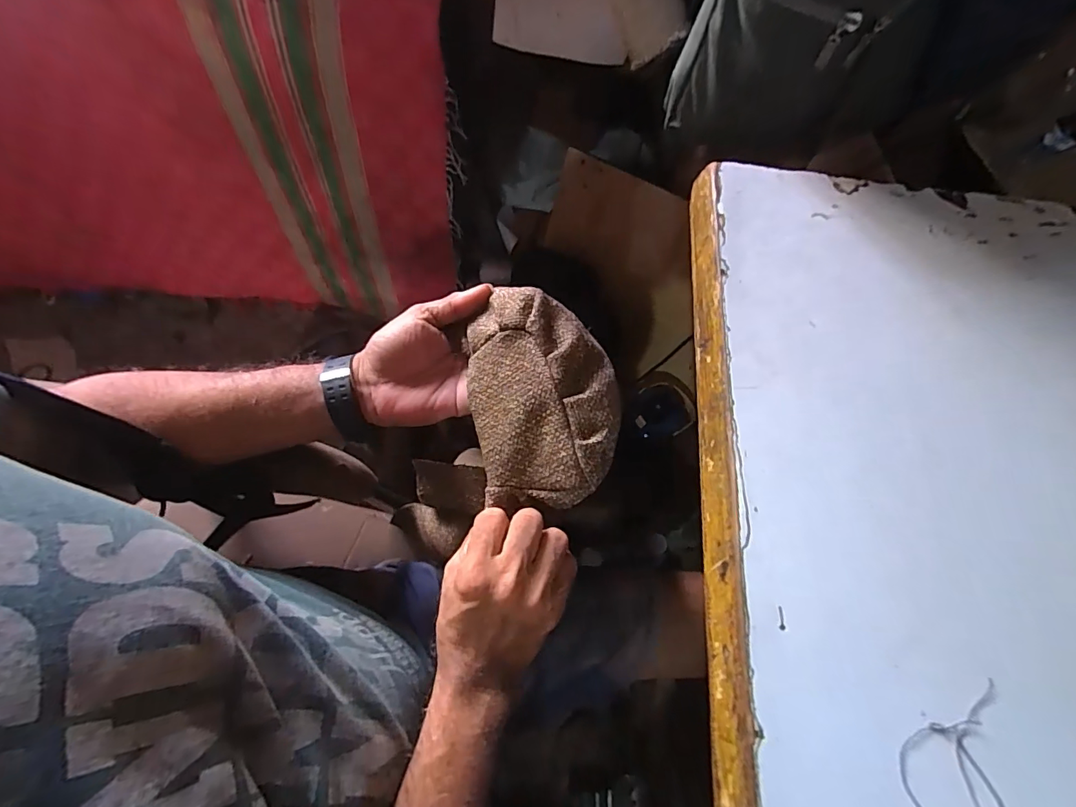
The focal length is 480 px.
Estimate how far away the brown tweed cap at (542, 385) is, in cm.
36.1
